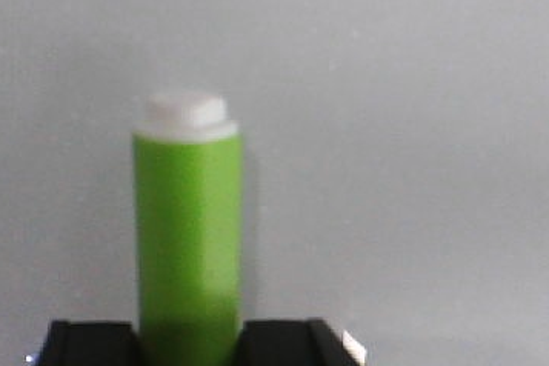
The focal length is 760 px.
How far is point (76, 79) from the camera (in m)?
0.110
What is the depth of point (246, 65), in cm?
11.0
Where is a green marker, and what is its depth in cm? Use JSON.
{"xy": [186, 139], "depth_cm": 9.2}
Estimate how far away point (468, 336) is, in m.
0.120
